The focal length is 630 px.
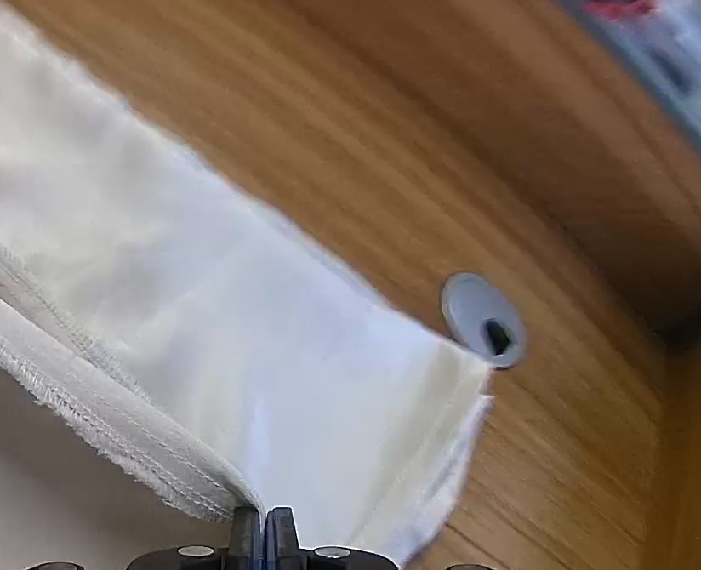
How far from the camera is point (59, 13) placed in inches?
11.60

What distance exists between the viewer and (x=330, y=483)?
0.758 ft

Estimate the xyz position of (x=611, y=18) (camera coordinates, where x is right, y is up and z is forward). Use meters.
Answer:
(0.173, 0.175, 0.365)

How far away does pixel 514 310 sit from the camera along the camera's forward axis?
360mm

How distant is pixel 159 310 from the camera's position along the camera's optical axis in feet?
0.762

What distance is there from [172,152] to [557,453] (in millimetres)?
246

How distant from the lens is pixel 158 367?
22.0 cm

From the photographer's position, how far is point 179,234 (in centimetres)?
25.3

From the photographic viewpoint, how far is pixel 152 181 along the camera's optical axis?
25.8cm

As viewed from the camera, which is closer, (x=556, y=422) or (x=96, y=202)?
(x=96, y=202)

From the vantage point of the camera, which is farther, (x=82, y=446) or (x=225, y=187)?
(x=225, y=187)

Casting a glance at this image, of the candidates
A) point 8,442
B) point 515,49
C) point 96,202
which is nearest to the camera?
point 8,442

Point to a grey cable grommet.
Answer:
(483, 319)

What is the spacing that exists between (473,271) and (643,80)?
18.1cm

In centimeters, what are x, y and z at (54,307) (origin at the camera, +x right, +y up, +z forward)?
(-10.2, -0.6, 20.6)

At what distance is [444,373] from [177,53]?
0.217 meters

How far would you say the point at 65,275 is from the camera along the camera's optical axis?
21.8 cm

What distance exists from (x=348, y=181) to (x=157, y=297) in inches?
5.48
